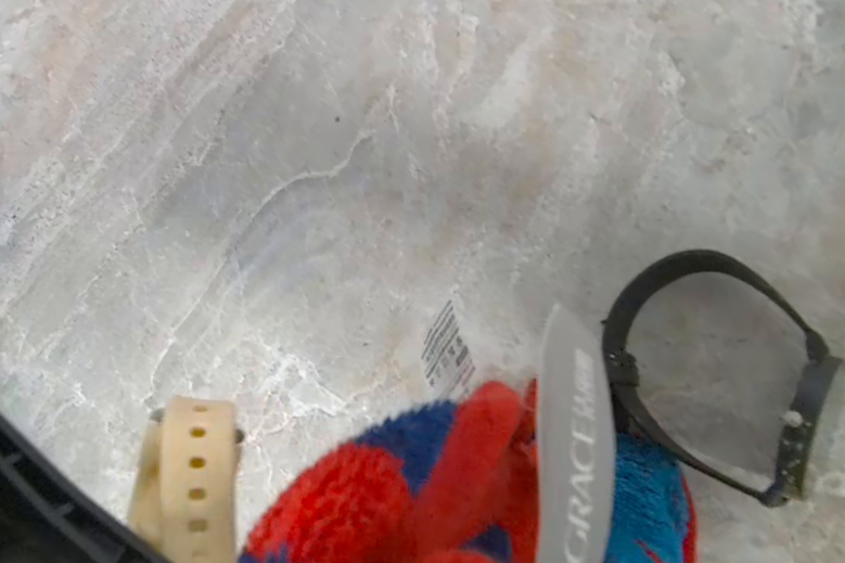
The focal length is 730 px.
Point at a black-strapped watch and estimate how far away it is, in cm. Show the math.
Position in the image: (694, 263)
Edge pixels: (609, 309), (819, 418)
Apparent size = sqrt((819 - 609)^2 + (418 - 309)^2) = 237 px
True size ≈ 7.5 cm
Depth = focal length * true size / apparent size = 730 * 7.5 / 237 = 23.1 cm
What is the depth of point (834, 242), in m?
0.229
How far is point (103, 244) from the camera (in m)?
0.396
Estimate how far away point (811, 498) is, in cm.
22.7
